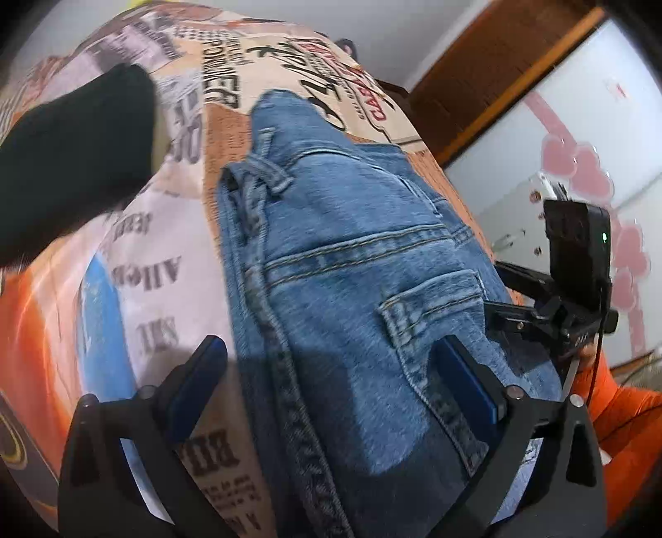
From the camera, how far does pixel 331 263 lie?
11.7 centimetres

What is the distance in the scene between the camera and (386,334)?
0.346 ft

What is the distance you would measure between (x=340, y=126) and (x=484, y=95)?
1834mm

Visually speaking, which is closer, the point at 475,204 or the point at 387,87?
the point at 475,204

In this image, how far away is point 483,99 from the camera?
1.31m

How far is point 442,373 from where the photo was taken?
0.10 metres

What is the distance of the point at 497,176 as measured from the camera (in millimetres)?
1054

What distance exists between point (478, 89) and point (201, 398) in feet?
7.11

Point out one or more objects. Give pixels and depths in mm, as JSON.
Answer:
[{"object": "newspaper-print sheet", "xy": [174, 265], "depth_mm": 120}]

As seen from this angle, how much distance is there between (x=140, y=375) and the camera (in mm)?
86

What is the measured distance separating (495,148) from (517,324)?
130.4 centimetres

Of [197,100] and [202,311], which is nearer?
[202,311]

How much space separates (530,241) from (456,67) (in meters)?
1.65

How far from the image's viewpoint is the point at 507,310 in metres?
0.14

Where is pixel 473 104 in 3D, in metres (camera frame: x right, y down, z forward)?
(1.060, -1.220, 1.391)

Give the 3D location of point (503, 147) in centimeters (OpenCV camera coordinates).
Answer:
(86.6, -60.6, 96.2)

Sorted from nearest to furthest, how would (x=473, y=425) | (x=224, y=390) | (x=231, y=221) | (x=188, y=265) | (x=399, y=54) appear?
(x=473, y=425) → (x=224, y=390) → (x=188, y=265) → (x=231, y=221) → (x=399, y=54)

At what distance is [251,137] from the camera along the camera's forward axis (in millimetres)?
195
